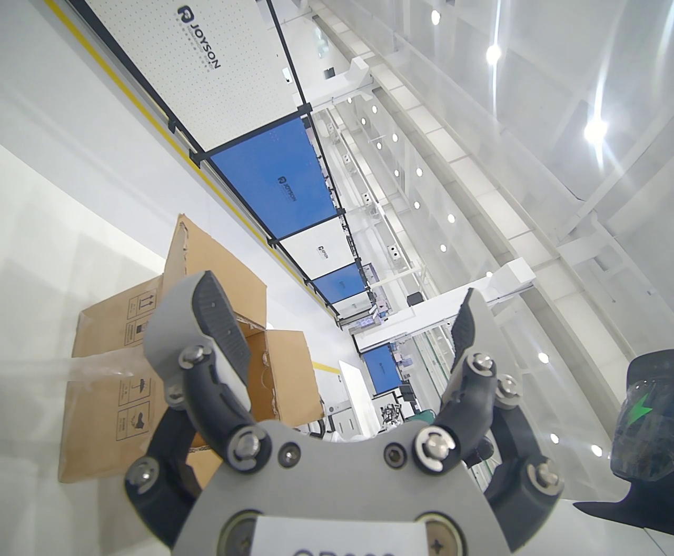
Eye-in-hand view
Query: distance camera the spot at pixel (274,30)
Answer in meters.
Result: 1.734 m
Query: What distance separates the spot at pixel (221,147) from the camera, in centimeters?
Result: 229.2 cm
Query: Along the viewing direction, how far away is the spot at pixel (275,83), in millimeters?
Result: 2000 mm
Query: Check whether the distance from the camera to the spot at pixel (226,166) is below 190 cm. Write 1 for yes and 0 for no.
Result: 0
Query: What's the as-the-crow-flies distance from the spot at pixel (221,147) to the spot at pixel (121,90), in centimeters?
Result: 80.7 cm
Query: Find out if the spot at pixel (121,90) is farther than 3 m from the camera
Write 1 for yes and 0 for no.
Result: 0
